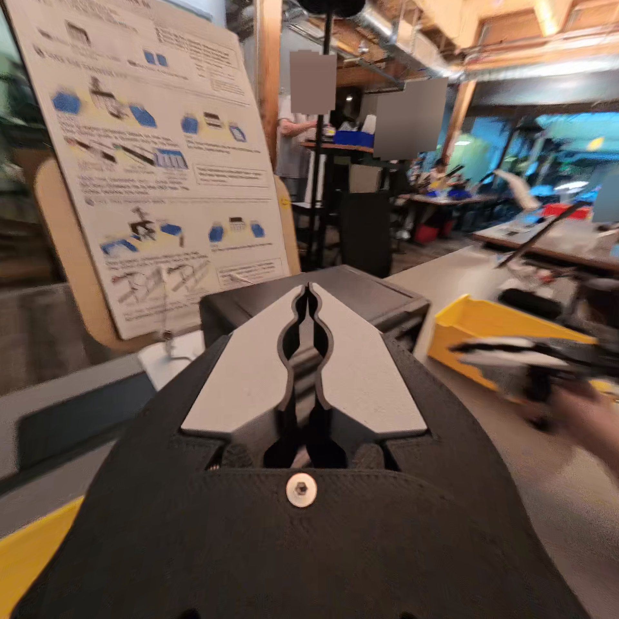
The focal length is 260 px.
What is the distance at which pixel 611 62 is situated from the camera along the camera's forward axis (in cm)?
355.6

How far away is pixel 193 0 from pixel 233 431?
14.881ft

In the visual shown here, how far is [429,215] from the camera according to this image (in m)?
4.768

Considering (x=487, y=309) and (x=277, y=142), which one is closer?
(x=487, y=309)

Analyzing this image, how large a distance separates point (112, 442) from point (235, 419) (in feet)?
1.355

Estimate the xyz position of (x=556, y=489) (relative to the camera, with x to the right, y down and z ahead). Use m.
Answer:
(0.344, 0.250, 0.361)

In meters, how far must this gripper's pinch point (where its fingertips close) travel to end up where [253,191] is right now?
0.346

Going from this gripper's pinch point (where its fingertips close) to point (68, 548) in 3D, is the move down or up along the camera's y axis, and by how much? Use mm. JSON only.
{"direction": "down", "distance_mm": 57}

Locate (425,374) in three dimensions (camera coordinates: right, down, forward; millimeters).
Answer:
(36, 20, 80)

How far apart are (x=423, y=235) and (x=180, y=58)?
190.06 inches

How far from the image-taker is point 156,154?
0.338 meters

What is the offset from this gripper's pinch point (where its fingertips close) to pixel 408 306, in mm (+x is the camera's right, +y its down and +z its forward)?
(127, 10, 178)

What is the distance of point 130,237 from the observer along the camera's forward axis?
326 millimetres

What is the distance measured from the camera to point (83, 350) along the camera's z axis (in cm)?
150.7

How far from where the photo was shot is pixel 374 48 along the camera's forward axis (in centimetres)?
451.5

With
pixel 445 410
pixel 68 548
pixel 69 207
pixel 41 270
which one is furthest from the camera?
pixel 41 270

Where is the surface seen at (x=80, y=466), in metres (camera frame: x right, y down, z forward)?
(-0.289, 0.198, 0.328)

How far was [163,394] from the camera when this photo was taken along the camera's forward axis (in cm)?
7.4

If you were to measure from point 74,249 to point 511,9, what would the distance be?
6.635m

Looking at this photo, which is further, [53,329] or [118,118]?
[53,329]

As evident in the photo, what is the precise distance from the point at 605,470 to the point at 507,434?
0.130 meters

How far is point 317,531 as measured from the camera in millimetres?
45

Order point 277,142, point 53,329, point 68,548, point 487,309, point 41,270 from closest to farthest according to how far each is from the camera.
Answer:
point 68,548
point 487,309
point 53,329
point 41,270
point 277,142

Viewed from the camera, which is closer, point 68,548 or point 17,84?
point 68,548

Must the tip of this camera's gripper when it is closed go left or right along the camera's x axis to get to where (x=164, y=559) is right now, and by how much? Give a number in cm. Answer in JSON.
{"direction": "left", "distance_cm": 2.3}

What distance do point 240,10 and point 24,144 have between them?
386.6 cm

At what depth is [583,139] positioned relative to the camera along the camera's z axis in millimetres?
4684
